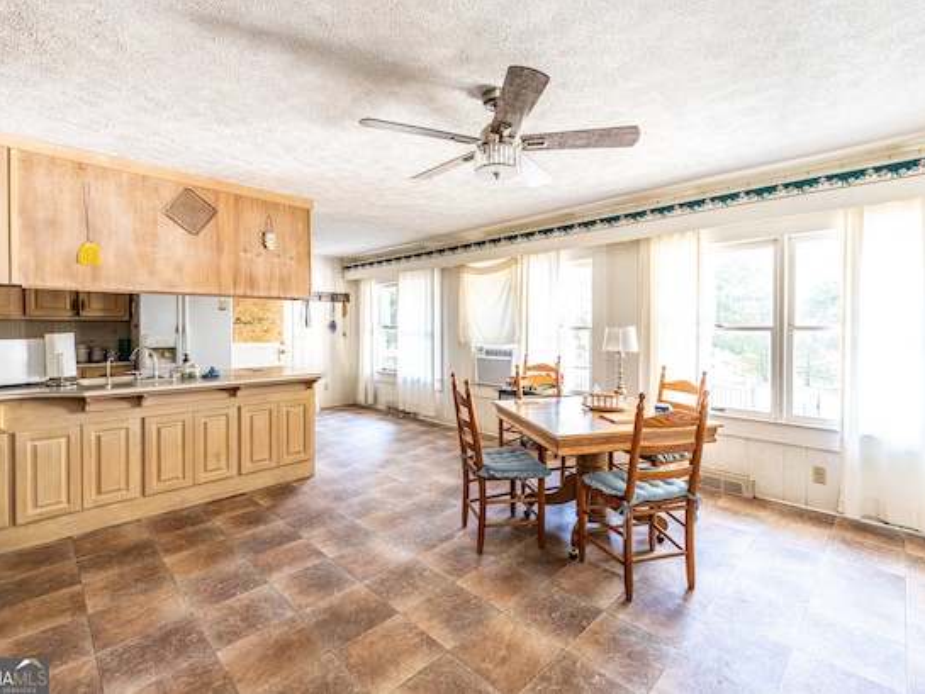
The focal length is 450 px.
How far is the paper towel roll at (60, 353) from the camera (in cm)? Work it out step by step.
Edge pixels: (60, 332), (60, 379)
Physical size ≈ 32.1 cm
Size in the image = 379 - 332 = 47 px
Depth = focal length * physical size / size in the image = 450 * 32.1 / 47 = 307.3 cm
